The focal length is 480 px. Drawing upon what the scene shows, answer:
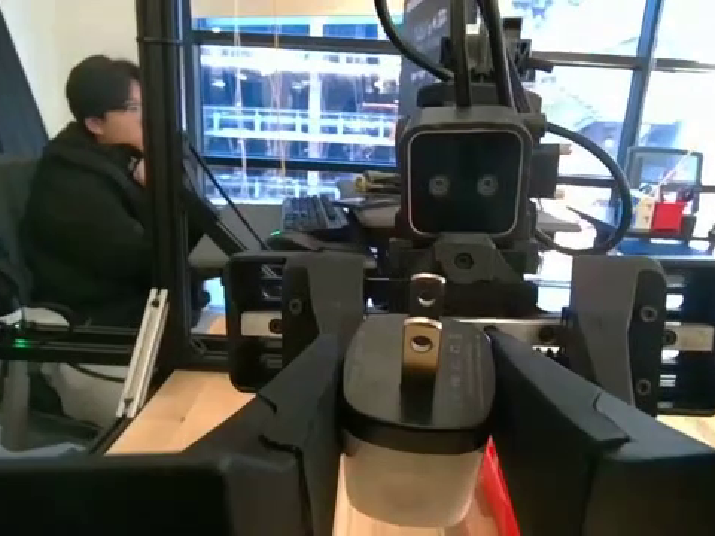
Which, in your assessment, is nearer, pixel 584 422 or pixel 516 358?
pixel 584 422

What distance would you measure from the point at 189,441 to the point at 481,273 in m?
0.360

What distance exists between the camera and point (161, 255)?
563 millimetres

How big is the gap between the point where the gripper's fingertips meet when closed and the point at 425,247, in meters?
0.083

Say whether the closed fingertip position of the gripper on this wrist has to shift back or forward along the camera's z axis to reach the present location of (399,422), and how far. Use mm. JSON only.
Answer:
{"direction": "back", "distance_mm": 25}

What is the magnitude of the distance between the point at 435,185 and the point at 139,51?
1.487 feet

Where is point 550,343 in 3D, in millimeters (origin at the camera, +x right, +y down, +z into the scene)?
(69, 27, 169)

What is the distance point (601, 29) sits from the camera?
9.919ft

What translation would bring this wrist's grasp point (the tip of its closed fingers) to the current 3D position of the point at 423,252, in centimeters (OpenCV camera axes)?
(1.1, -2.5, 7.6)

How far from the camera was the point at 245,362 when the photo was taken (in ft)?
0.619

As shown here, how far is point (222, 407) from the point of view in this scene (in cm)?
48.7

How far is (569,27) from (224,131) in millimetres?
2291

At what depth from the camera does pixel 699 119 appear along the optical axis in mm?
3131

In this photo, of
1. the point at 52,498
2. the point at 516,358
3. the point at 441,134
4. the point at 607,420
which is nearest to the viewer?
the point at 52,498

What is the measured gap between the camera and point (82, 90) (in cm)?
113.7

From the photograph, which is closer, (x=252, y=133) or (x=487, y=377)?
(x=487, y=377)

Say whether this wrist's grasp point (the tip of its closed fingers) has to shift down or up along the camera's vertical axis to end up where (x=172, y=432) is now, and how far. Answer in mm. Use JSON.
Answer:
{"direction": "down", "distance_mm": 132}

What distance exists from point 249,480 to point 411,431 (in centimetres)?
4.5

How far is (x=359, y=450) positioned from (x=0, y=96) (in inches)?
104.83

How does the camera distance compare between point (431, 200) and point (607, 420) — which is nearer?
point (607, 420)

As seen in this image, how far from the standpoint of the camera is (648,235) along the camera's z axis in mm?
2817

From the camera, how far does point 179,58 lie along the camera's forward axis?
51.7 cm

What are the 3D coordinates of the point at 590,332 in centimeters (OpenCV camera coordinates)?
(7.4, 2.1, 15.0)

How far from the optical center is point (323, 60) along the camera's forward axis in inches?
109.54

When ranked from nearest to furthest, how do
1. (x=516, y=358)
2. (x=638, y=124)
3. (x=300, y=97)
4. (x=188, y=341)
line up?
(x=516, y=358)
(x=188, y=341)
(x=300, y=97)
(x=638, y=124)

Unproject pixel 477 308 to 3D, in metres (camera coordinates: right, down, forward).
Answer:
(0.045, 0.015, 0.179)

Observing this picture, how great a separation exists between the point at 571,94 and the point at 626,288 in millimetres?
3501
